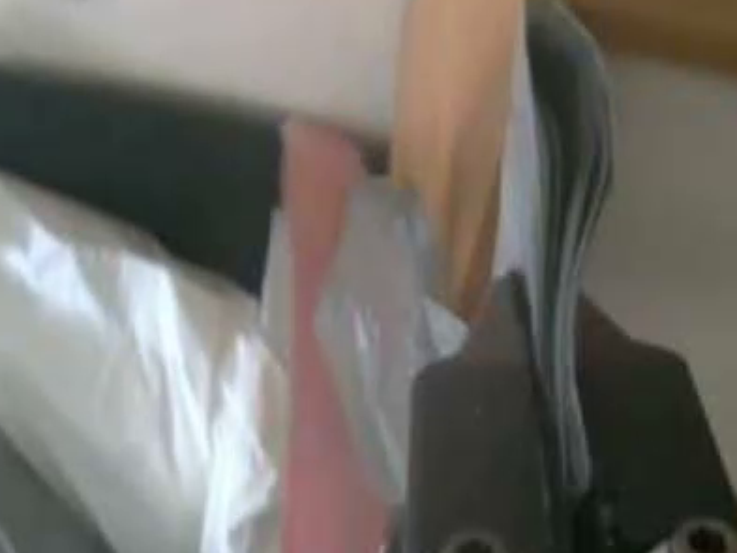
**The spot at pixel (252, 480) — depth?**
Somewhere near 65.5 cm.

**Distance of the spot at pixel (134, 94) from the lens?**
I'd say 79.0 cm.

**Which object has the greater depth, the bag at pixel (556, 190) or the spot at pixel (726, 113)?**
The spot at pixel (726, 113), I'd say.

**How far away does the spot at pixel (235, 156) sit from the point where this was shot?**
I'd estimate 80.2 cm.

